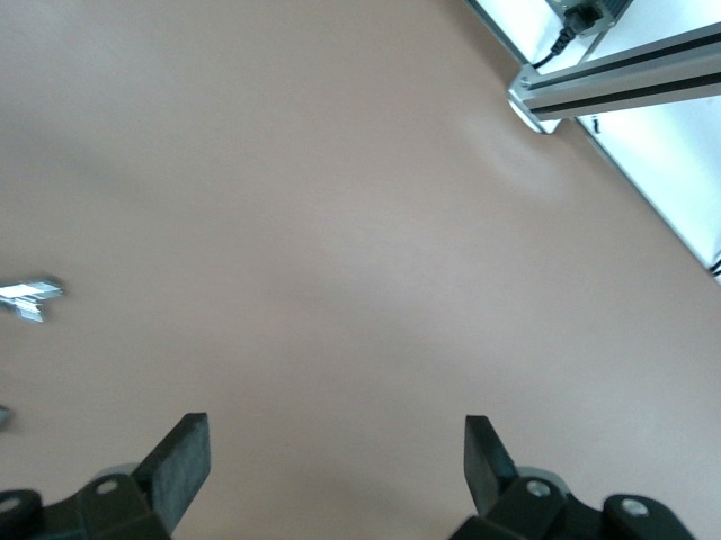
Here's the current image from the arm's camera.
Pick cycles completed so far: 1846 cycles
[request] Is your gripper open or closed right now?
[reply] It's open
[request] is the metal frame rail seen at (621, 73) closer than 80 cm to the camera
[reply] Yep.
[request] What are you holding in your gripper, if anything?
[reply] Nothing
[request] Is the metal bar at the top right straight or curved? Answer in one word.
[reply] Straight
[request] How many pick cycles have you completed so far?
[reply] 1846 cycles
